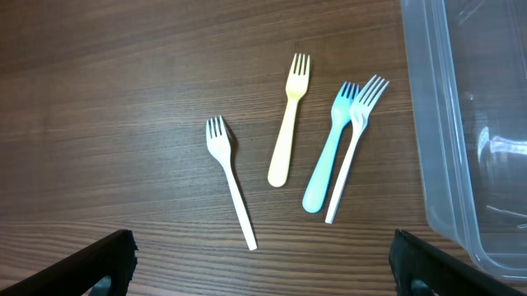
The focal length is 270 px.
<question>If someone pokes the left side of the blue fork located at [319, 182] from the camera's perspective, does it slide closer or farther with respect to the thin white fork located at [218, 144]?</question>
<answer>farther</answer>
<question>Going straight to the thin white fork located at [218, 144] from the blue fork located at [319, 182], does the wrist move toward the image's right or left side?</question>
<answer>left</answer>
